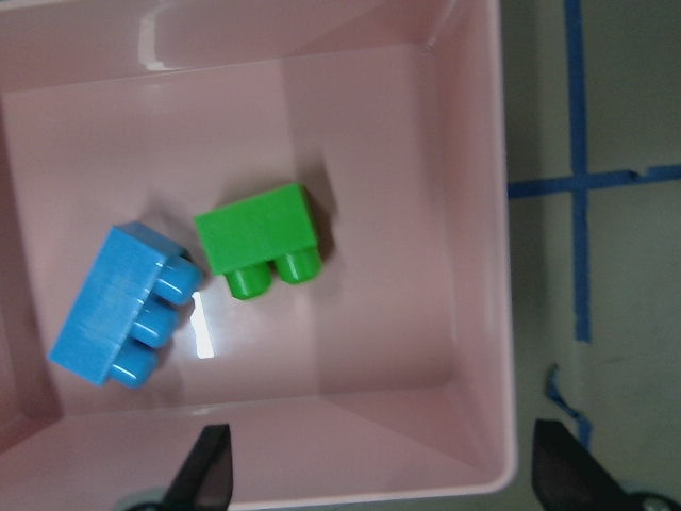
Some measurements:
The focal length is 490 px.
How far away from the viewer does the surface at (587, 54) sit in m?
0.295 meters
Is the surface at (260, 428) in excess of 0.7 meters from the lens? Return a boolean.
False
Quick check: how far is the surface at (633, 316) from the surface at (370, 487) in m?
0.204 meters
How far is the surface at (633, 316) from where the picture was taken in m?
0.318 meters
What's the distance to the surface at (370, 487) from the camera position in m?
0.237 meters
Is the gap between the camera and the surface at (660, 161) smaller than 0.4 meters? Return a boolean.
True
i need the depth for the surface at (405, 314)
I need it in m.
0.322 meters
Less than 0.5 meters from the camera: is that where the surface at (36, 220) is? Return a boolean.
True
